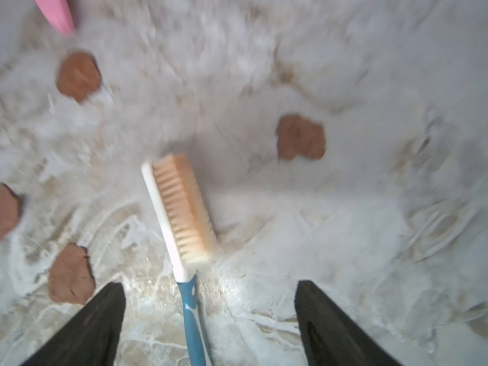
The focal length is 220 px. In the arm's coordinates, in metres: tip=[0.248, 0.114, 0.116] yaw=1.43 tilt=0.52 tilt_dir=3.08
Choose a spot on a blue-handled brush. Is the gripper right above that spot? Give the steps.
Blue-handled brush: pixel (183, 209)
Where the gripper would land: (216, 238)
Gap right in the image ≈ -0.025 m
Gap up in the image ≈ 0.025 m
Image right, in the arm's axes = (cos(yaw), sin(yaw)) = (cos(1.43), sin(1.43)) = (0.140, 0.990)
Image up, in the arm's axes = (-sin(yaw), cos(yaw)) = (-0.990, 0.140)
Move = gap right · image right + gap up · image up = -0.025 · (0.140, 0.990) + 0.025 · (-0.990, 0.140) = (-0.028, -0.021) m
Goal = tip + move = (0.248, 0.114) + (-0.028, -0.021) = (0.220, 0.093) m
Distance to move = √((-0.028)² + (-0.021)²) = 0.035 m
Lined up (within 0.02 m)? 0.035 ≥ 0.02, so no
